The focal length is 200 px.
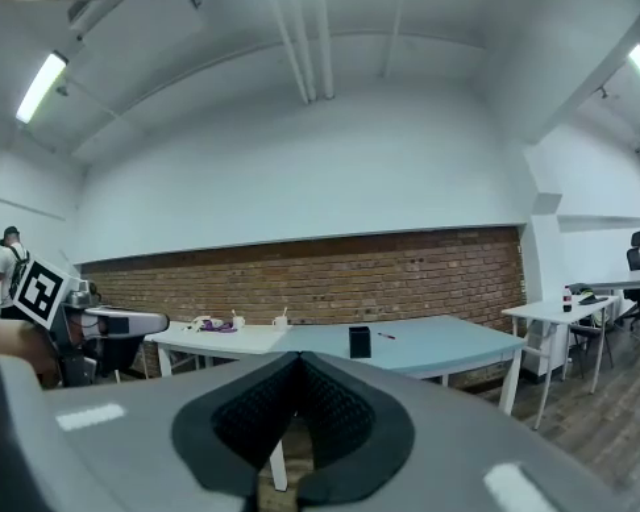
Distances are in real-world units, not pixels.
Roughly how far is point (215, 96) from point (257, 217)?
1515 millimetres

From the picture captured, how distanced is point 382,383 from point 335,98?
207.8 centimetres

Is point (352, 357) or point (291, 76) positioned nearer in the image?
point (352, 357)

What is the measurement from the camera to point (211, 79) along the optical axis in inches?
54.79

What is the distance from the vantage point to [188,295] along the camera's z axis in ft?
5.17

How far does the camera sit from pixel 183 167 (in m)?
1.59

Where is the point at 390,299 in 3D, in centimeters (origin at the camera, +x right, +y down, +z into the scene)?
(52.2, 31.8, 142.3)

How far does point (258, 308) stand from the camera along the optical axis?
4.930 feet

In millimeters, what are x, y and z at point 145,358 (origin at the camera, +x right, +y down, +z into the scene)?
(-1790, 1086, 1474)

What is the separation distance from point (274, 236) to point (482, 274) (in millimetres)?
1657

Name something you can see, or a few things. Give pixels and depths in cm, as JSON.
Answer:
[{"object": "marker", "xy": [386, 334], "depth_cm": 105.1}, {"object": "pen holder", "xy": [360, 344], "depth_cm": 77.8}]

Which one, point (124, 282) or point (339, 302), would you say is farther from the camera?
point (124, 282)

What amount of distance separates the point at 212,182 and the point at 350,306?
155.5 centimetres

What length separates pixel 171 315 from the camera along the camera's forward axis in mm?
1567

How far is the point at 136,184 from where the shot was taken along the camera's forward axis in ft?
5.44

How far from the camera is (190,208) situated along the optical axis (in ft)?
5.03

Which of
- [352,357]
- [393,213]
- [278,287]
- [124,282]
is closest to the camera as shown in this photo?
[352,357]

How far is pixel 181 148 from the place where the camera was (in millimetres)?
1632
